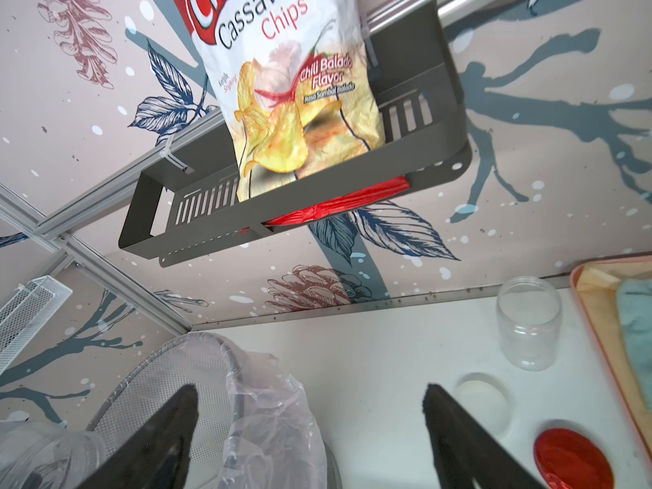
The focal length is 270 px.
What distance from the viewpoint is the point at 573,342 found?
398 mm

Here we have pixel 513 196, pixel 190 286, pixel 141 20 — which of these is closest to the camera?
pixel 141 20

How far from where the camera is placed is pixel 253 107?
0.837 ft

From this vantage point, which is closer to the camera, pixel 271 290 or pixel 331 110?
pixel 331 110

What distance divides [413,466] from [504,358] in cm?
19.2

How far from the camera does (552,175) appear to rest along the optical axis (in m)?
0.377

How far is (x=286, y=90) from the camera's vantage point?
0.234 m

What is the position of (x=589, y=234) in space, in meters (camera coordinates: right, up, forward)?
(0.382, 0.013, 0.427)

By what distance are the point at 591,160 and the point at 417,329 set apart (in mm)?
321

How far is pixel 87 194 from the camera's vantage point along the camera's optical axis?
0.463 meters

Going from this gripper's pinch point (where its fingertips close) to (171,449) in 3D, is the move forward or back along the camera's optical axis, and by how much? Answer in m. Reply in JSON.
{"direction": "back", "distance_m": 0.018}

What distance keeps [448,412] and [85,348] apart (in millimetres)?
828

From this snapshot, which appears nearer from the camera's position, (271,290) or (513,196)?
(513,196)

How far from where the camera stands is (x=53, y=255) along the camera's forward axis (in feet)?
1.871

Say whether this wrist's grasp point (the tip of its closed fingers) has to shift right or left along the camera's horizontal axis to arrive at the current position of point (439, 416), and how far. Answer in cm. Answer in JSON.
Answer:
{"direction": "right", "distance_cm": 4.0}

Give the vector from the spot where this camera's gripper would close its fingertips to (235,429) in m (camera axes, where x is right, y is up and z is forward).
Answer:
(-0.068, -0.091, 0.125)

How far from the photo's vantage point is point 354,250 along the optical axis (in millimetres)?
526

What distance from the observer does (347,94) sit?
213 millimetres

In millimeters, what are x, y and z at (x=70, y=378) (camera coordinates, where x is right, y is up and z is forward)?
(-577, -282, 581)

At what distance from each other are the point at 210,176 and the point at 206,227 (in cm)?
13.4

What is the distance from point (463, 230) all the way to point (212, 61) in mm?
413

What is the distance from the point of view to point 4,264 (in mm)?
518

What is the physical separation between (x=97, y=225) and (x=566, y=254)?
35.15 inches

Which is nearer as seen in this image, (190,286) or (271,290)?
(271,290)

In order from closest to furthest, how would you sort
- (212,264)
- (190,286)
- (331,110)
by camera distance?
(331,110), (212,264), (190,286)

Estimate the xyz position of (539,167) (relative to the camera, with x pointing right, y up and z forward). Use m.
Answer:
(0.273, 0.092, 0.372)

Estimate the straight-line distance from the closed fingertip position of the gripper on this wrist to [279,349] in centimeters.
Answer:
54.1
